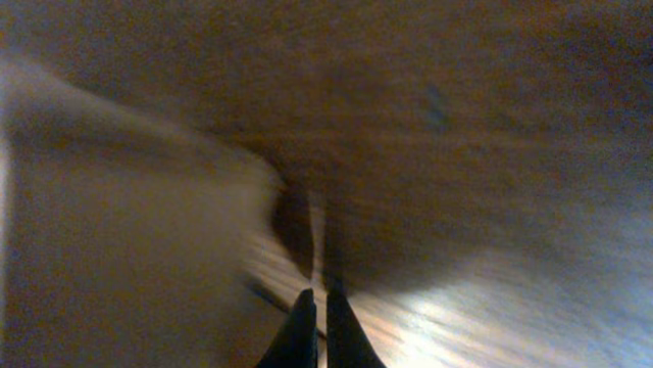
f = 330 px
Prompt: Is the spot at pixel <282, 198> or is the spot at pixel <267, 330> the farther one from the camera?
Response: The spot at pixel <267, 330>.

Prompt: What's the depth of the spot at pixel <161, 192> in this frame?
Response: 112 mm.

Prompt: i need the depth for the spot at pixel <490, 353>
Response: 69 mm.

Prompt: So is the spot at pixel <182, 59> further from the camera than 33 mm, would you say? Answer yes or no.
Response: Yes.

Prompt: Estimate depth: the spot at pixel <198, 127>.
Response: 93 mm.

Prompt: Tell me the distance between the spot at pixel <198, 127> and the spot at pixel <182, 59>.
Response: 19 mm.

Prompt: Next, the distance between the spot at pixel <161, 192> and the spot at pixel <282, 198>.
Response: 51 mm.

